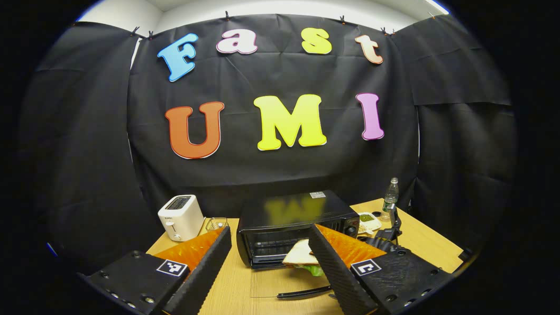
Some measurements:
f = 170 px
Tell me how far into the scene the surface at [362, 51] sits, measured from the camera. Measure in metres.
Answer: 0.742 metres
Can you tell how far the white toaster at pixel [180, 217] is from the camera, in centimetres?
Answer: 46.4 centimetres
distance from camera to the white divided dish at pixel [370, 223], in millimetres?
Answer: 553 millimetres
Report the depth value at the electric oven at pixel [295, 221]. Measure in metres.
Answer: 0.393 metres
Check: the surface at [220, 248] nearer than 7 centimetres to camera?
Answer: no
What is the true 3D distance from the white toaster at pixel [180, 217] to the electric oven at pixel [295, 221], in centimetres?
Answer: 38.3 centimetres
